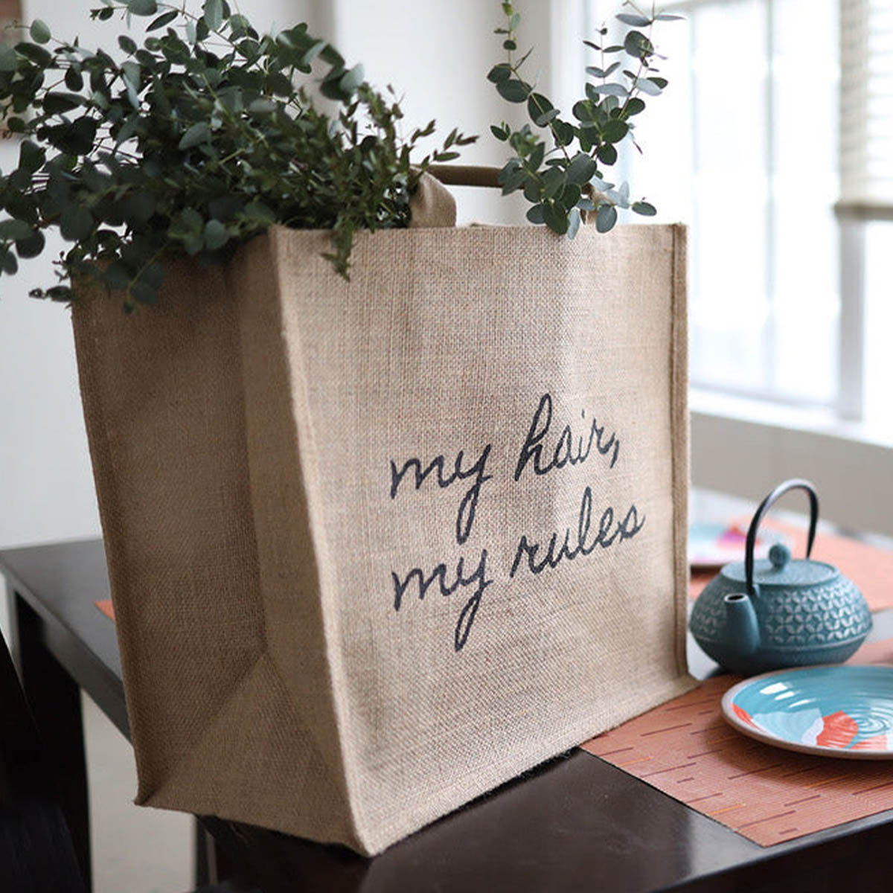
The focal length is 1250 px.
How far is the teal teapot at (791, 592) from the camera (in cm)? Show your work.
Edges: (766, 496), (841, 663)
True span ≈ 14.0 cm
Apparent span = √((841 − 766)² + (663 − 496)²) = 183 px
Distance = focal length × true span ÷ apparent span = 1250 × 14.0 ÷ 183 = 95.6 cm
